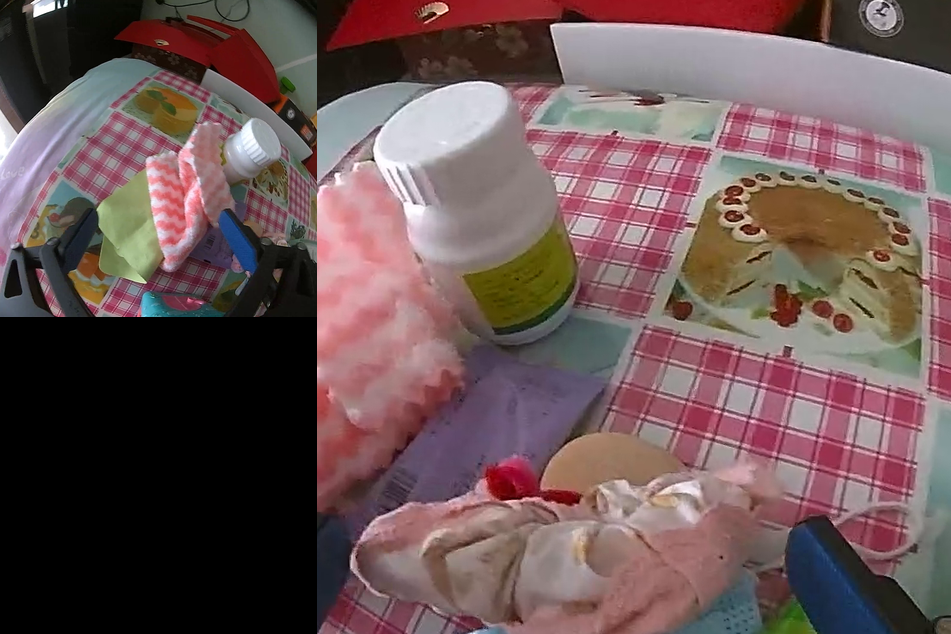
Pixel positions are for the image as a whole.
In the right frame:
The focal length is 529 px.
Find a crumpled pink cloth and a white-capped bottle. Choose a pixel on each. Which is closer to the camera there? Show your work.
Crumpled pink cloth: at (579, 571), depth ~ 9.9 cm
White-capped bottle: at (482, 210), depth ~ 16.7 cm
Compare the depths: 9.9 < 16.7
Closer to the camera: crumpled pink cloth
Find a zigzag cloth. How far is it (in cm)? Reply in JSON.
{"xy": [349, 315], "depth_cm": 18.4}
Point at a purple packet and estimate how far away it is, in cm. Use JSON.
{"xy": [502, 418], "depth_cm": 19.3}
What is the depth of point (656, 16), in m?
0.327
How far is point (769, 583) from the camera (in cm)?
15.3
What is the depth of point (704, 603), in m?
0.096
